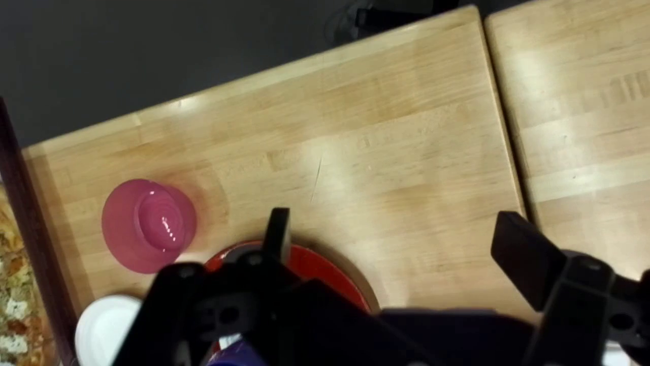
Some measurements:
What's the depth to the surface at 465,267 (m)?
0.416 m

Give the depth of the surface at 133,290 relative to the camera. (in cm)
52.0 cm

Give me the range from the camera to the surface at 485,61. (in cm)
39.2 cm

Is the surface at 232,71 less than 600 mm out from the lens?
no

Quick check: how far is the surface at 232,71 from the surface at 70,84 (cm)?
71.1 cm

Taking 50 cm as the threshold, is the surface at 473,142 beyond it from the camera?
no

